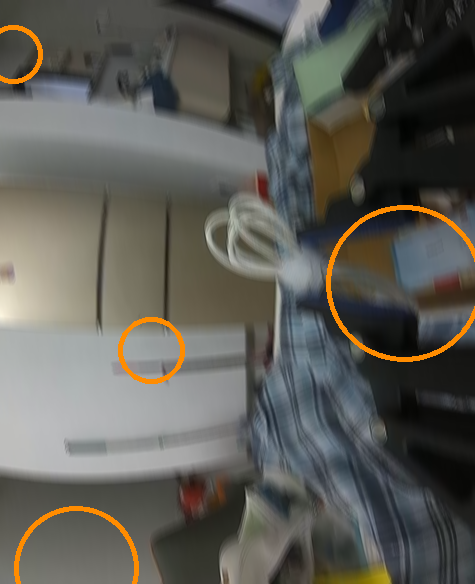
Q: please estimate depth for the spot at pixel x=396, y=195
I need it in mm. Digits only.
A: 63
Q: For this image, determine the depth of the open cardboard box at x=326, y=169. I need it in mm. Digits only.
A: 286
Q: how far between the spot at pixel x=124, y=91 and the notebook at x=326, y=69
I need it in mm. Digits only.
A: 1829
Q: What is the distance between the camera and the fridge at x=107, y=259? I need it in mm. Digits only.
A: 904
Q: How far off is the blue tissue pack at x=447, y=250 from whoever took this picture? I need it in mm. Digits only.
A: 146
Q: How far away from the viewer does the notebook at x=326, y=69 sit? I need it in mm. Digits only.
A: 140
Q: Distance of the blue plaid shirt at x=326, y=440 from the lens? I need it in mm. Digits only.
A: 267
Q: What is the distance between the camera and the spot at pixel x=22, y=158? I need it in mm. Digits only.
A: 946
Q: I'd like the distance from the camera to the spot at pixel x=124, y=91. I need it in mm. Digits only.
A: 1341
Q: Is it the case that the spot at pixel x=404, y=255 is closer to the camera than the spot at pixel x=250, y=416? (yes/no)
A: yes
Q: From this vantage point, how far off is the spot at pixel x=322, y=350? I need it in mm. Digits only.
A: 309
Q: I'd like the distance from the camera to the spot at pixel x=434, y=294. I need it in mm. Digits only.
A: 193
